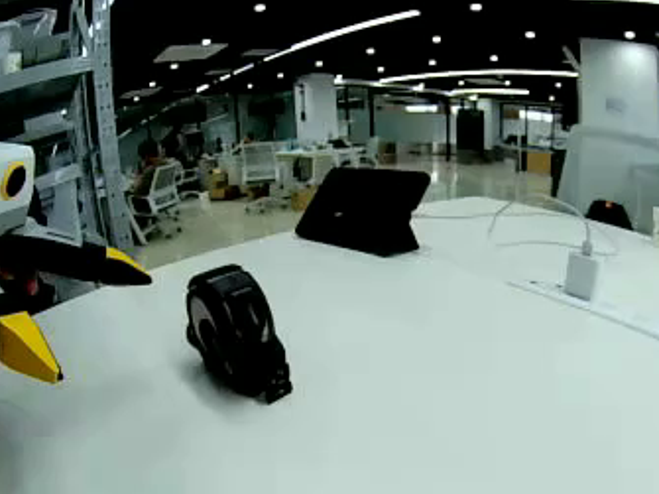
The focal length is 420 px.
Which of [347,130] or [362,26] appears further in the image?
[347,130]

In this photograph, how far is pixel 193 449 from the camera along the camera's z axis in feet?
0.77

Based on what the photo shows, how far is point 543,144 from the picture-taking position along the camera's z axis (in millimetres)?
5199

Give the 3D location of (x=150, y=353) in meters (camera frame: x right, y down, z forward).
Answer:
(-0.174, 0.096, 0.368)

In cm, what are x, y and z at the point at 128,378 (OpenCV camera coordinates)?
(-17.9, 10.8, 32.5)

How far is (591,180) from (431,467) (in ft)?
3.66

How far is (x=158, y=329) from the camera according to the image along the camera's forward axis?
0.42 m

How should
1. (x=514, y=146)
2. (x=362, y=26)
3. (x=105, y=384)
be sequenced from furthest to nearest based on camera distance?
(x=514, y=146), (x=362, y=26), (x=105, y=384)

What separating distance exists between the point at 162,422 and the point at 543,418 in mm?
271

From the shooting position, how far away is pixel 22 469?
8.22 inches

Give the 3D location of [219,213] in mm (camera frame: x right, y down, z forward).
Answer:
(-1278, -421, 4774)

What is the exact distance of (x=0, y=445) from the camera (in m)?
0.23

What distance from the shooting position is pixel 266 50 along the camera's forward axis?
548.9 centimetres

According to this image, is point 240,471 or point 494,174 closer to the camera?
point 240,471

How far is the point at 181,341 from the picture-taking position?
0.39 m

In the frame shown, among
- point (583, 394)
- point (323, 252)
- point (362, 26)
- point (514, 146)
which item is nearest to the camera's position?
point (583, 394)

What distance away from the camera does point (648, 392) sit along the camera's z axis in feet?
0.82

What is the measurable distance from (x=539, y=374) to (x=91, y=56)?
1.14 meters

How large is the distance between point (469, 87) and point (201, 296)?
6.06 meters

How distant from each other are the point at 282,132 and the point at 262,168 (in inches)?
43.14

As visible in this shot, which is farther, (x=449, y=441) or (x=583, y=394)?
(x=583, y=394)

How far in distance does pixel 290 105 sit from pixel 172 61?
1.87 meters

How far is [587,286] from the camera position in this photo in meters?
0.43
